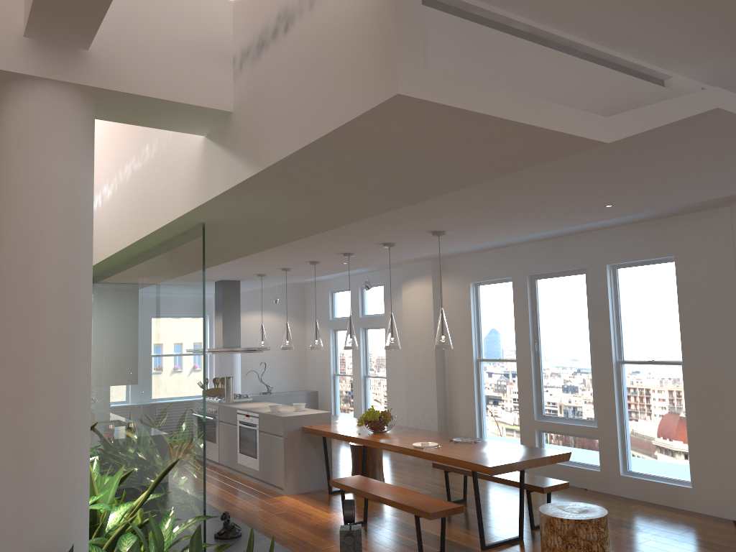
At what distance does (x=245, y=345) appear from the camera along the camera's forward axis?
37.1 feet

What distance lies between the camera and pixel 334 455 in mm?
9111

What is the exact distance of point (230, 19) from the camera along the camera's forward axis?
2.64 metres

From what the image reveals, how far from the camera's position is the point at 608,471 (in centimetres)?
651

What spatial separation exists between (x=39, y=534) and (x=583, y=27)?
2.53 meters

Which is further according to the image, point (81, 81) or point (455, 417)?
point (455, 417)

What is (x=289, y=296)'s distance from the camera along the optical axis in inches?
467

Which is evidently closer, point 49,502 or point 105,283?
point 49,502

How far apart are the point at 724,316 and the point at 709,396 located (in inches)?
28.6

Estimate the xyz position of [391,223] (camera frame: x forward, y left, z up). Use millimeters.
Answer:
(4937, -181, 409)

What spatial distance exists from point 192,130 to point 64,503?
5.18 ft

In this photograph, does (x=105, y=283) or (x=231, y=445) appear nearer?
(x=105, y=283)

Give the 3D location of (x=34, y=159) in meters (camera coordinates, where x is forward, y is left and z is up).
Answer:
(2.21, 1.15, 0.40)

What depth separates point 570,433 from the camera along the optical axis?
22.7ft

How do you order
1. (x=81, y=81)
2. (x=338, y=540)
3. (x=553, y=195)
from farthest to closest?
1. (x=338, y=540)
2. (x=553, y=195)
3. (x=81, y=81)

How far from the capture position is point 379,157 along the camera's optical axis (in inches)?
87.9

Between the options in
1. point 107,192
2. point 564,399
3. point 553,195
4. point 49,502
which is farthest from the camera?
point 564,399

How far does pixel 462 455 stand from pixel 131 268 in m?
2.88

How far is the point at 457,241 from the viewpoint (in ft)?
19.6

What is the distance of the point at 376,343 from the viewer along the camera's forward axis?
10254mm

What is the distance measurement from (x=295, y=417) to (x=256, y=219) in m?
4.10

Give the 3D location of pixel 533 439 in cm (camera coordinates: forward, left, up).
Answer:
(734, -191, -188)

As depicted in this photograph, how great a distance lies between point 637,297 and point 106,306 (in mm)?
4999
